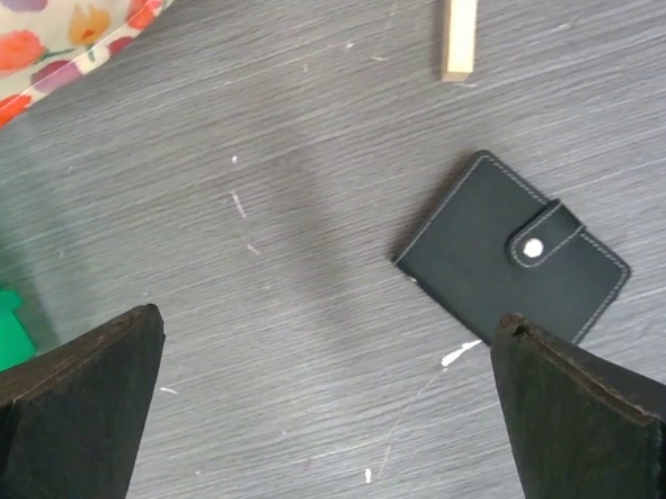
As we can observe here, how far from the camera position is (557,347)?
114 mm

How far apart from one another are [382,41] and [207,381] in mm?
212

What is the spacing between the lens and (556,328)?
0.29 meters

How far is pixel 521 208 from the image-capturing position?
11.50 inches

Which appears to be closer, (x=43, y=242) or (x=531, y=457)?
(x=531, y=457)

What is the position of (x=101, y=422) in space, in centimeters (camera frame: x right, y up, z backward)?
(-4.6, -3.5, -11.3)

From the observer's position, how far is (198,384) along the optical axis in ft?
1.06

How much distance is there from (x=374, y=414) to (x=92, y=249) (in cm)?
18.5

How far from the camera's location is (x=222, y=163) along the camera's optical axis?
0.31 metres

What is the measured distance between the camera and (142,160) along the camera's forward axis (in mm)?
315

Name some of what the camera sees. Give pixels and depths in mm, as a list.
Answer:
- flat black snap-closed card holder (511, 250): 290 mm

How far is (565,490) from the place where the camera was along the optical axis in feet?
0.34

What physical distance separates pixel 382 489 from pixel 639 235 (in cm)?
20.2

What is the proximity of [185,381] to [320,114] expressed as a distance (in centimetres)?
16.8

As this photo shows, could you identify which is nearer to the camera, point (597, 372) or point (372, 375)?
point (597, 372)

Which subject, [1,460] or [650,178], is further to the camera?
[650,178]

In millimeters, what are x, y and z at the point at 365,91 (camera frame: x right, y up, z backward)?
(17, 86, -308)

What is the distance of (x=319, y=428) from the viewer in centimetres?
32.2
